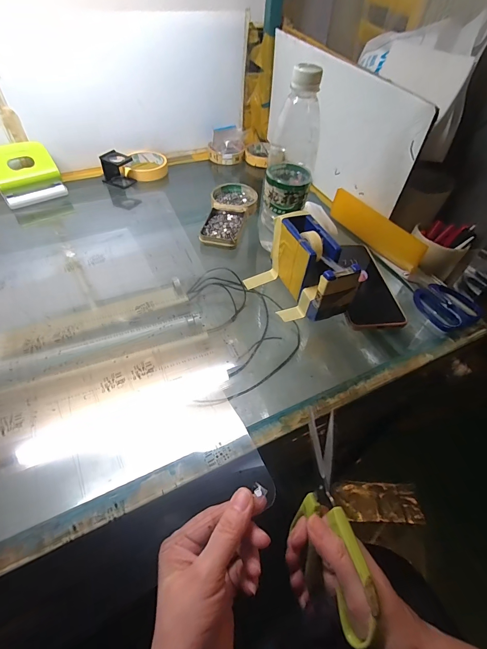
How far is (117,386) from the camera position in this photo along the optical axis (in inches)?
13.09

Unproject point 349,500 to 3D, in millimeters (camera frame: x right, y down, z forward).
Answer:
(327, 543, 970)

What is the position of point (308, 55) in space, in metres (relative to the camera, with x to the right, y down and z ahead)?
(0.114, -0.469, 0.548)

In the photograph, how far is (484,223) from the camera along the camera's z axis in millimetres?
475

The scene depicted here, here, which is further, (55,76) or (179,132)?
(179,132)

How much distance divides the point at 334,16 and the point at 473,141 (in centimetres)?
48.8

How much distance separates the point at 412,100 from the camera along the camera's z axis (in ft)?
1.35

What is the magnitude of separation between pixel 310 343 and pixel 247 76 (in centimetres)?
61.2

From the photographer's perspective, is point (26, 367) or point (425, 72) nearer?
point (26, 367)

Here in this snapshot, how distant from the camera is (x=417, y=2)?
1.719 feet

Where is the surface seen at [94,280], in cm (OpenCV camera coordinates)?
(-20.5, -6.1, 43.2)

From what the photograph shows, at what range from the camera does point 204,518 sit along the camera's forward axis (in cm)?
24.9

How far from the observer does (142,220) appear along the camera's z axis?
1.766 ft

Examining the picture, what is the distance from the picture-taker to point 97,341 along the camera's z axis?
0.37m

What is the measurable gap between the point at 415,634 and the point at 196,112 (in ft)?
2.77

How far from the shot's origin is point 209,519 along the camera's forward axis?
0.814ft

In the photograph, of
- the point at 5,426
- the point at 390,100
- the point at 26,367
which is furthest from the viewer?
the point at 390,100

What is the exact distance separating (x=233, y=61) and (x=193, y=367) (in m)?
0.66

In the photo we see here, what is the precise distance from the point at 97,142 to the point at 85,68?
4.62 inches

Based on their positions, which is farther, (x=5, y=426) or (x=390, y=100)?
(x=390, y=100)

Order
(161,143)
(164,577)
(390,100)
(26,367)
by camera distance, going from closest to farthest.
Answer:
(164,577)
(26,367)
(390,100)
(161,143)

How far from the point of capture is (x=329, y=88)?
1.727 feet

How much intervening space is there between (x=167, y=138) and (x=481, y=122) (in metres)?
0.57
